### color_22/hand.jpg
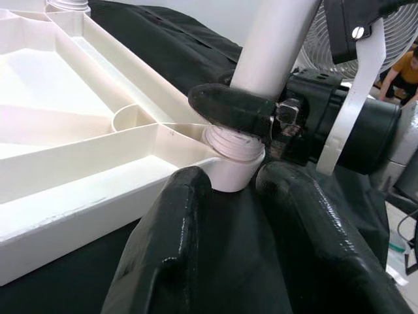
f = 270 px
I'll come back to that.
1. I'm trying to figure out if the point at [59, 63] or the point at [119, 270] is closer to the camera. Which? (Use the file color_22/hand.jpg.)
point at [119, 270]
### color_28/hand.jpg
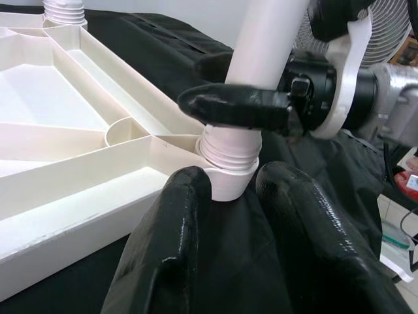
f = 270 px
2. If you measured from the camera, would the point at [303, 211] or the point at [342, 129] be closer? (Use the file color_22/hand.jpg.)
point at [303, 211]
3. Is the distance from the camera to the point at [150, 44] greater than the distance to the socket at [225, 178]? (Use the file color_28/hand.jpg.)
yes
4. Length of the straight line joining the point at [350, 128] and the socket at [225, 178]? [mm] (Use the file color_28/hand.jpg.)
103
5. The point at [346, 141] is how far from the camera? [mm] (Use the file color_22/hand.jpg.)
121
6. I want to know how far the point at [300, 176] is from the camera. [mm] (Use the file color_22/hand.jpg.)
83
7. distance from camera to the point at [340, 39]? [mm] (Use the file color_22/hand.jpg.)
115
